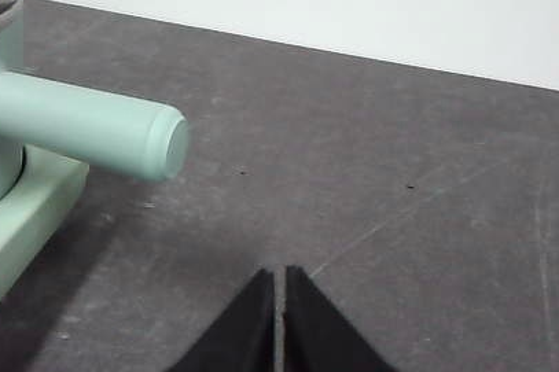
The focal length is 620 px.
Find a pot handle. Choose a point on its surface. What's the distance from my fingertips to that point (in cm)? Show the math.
Where the fingertips would meet: pixel (281, 289), depth ~ 12.3 cm
Pot handle: pixel (80, 124), depth ~ 23.7 cm
Ahead = object depth - fingertip depth = 23.7 - 12.3 = 11.4 cm
Right of the fingertips ~ -7.6 cm
Down from the fingertips ~ -3.6 cm
Straight-line distance = sqrt(ahead**2 + right**2 + down**2) = sqrt(11.4**2 + (-7.6)**2 + (-3.6)**2) = 14.2 cm
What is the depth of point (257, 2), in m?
0.716
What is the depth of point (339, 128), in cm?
54.1
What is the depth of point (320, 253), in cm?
37.8
